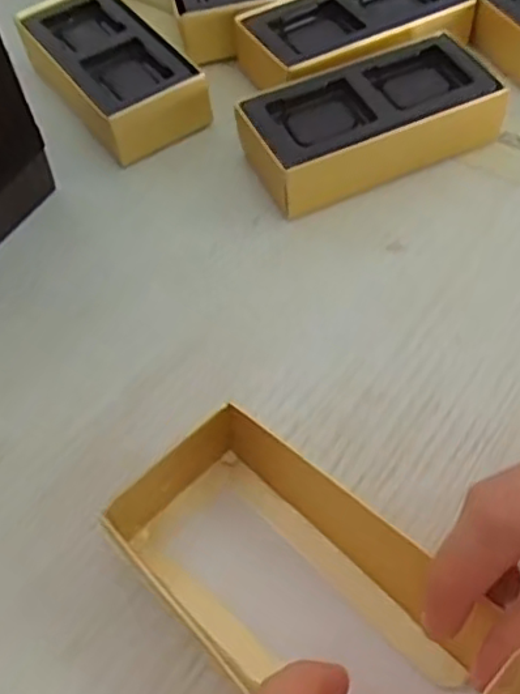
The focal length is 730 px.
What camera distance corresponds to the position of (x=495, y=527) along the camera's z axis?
183 millimetres

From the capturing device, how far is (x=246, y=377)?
0.291 m

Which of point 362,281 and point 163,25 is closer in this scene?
point 362,281

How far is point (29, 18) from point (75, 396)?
22.5 centimetres

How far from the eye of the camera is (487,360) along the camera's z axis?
289mm

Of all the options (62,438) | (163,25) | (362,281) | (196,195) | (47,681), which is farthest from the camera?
(163,25)

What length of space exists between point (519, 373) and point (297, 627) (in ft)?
0.421

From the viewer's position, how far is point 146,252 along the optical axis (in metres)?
0.331

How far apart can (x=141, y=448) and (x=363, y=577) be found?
9.2cm

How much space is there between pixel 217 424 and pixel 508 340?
12.6 centimetres

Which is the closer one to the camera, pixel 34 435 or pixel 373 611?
pixel 373 611

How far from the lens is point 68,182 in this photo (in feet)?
1.179

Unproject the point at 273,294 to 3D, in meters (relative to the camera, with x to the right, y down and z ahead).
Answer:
(0.006, -0.022, 0.310)

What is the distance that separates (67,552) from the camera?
25.5 cm

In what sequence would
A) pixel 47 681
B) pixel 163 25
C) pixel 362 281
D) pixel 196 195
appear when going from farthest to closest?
pixel 163 25, pixel 196 195, pixel 362 281, pixel 47 681

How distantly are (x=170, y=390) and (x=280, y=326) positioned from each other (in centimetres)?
5.1

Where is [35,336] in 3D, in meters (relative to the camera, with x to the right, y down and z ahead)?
(-0.095, -0.005, 0.313)

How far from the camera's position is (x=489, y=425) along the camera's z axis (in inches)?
10.75

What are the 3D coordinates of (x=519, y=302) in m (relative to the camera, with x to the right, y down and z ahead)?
(0.108, -0.019, 0.303)

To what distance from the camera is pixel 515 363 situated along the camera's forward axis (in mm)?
287

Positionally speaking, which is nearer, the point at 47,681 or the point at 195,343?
the point at 47,681

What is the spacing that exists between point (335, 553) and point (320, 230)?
0.145 m

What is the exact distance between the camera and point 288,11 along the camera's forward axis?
38.0 cm
